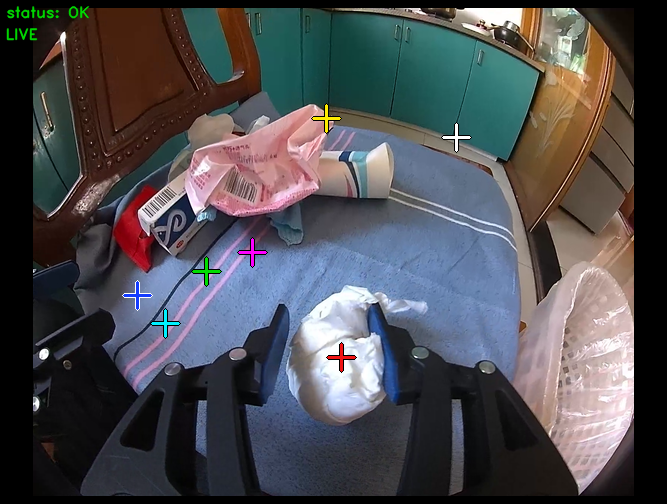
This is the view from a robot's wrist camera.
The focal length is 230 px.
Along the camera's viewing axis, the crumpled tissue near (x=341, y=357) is 8.5 cm out.
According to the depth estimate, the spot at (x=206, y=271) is 16.6 cm from the camera.
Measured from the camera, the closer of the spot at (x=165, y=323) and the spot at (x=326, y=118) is the spot at (x=165, y=323).
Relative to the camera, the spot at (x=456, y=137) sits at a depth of 118.7 cm.
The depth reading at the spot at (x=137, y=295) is 14.7 cm.
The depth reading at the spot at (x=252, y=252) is 17.7 cm.
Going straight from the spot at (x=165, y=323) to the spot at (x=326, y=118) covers 21.1 cm.
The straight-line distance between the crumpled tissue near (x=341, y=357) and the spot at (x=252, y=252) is 12.1 cm.
